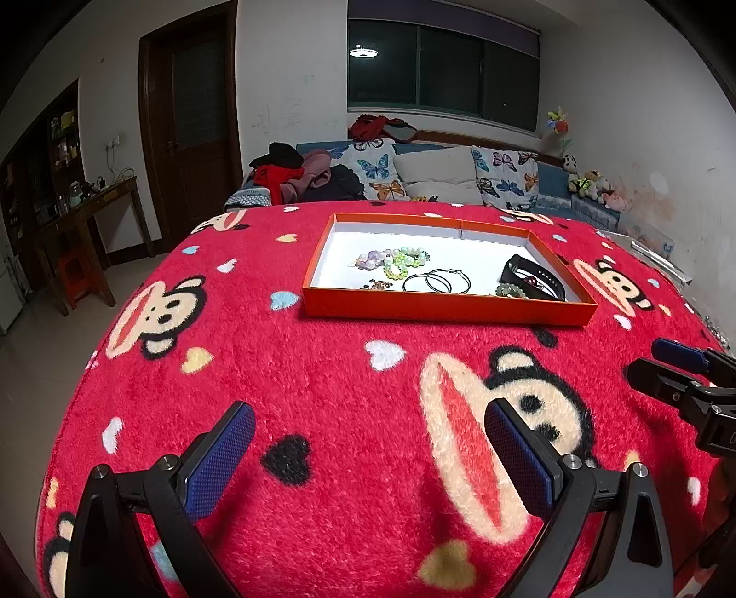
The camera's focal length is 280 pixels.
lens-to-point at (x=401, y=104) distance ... 2067 mm.
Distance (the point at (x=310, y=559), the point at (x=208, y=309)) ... 244 mm.
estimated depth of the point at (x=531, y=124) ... 2136 mm.
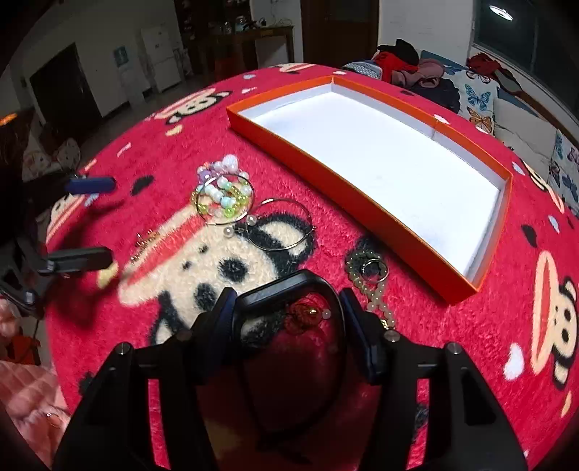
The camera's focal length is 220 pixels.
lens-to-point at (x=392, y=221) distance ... 123 mm.
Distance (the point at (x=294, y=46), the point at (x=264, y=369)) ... 2786 mm.
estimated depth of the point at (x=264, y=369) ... 106 mm.
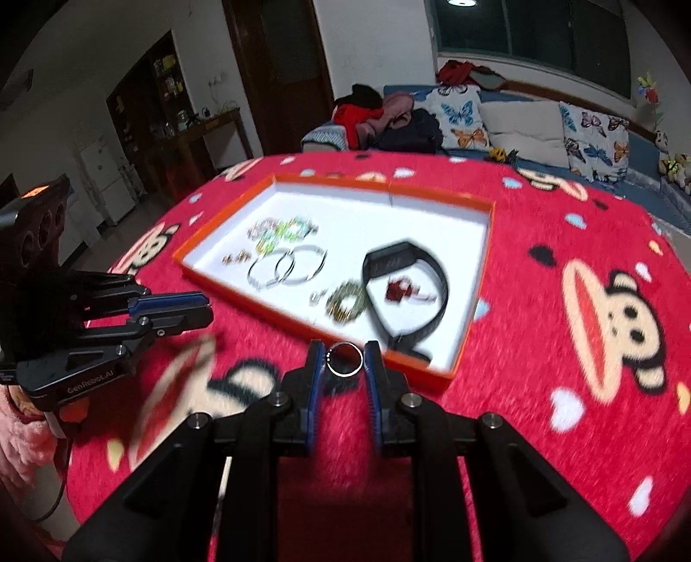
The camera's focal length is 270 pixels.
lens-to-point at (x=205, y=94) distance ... 1950 mm.
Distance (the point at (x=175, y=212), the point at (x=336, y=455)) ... 524 mm.
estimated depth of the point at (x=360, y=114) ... 1230 mm.
